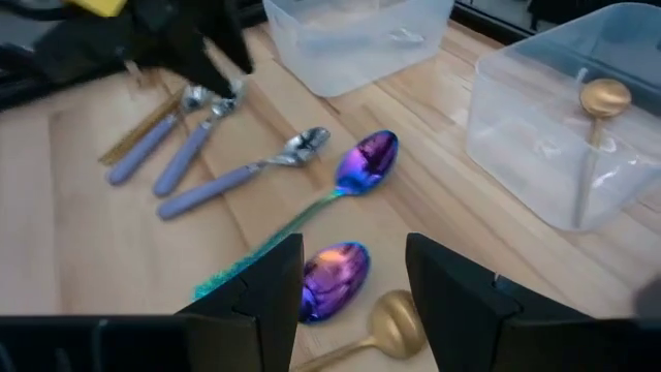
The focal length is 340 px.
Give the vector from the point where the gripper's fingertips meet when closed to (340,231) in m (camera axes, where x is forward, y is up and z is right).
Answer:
(0.155, -0.017, -0.001)

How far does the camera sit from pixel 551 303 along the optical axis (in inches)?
2.51

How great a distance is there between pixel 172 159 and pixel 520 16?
1.483 ft

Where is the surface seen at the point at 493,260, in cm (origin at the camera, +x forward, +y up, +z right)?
(23.8, -5.3, 11.7)

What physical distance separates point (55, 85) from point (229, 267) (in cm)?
37.3

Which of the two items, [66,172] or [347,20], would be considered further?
[347,20]

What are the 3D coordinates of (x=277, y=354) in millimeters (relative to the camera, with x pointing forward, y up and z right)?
(72, -36, -11)

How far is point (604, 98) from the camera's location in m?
0.314

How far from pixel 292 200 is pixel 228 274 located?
3.11 inches

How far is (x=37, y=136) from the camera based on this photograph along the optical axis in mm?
373

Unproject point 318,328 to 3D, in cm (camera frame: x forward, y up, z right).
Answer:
(21.8, -9.2, -0.6)

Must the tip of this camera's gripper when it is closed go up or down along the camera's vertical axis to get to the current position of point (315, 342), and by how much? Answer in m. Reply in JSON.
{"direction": "down", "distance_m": 0.080}

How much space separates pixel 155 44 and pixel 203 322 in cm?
24.4

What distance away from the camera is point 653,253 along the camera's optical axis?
0.233 metres

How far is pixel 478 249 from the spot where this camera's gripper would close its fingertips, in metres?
0.171

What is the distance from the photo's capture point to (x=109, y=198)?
30.4cm

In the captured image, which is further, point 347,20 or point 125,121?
point 347,20

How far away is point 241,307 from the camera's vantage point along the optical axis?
0.198ft

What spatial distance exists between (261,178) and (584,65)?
0.350 metres

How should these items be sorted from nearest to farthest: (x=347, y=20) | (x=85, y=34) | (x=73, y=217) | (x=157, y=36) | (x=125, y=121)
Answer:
(x=85, y=34) < (x=157, y=36) < (x=73, y=217) < (x=125, y=121) < (x=347, y=20)

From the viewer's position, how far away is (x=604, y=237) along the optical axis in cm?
24.3

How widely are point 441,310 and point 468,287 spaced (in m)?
0.016

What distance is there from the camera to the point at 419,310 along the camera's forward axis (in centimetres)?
9.6

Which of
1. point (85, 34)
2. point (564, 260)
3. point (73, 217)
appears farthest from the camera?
point (73, 217)

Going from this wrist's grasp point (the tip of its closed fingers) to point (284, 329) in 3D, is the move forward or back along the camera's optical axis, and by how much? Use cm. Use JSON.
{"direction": "back", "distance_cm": 3.2}

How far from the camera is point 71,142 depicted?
0.362 meters

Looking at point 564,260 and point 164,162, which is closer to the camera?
point 564,260
